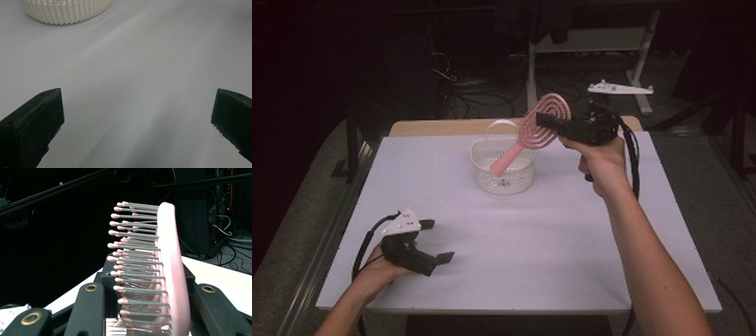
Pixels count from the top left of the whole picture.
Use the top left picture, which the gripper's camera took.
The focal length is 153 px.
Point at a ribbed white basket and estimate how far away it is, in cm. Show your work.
Position in the image: (67, 11)
Endpoints: (25, 12), (102, 12)
Span in the image = 102 - 25 = 77 px
Physical span: about 11.3 cm
Distance from the camera = focal length * physical span / span in the image = 153 * 11.3 / 77 = 22.5 cm
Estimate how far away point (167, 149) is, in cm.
12.8
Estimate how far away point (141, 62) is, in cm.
19.0
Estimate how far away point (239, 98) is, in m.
0.073
